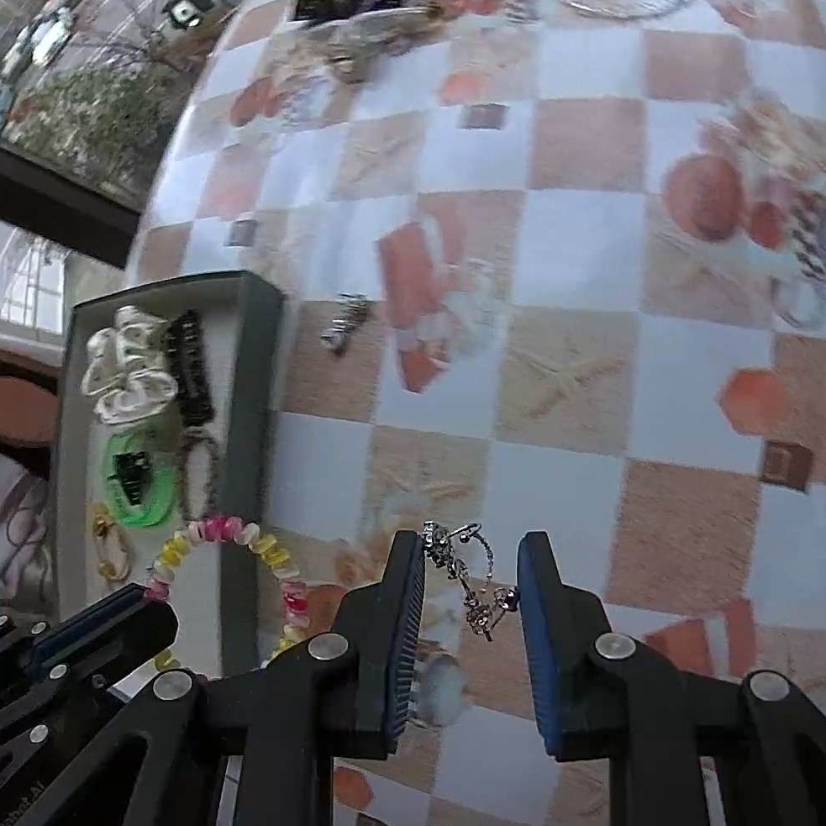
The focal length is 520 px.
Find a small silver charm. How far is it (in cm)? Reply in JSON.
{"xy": [357, 307], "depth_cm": 27.9}
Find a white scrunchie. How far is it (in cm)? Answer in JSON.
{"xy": [128, 382], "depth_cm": 28.9}
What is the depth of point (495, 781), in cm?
22.2
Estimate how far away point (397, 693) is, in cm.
7.0
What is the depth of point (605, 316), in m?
0.235
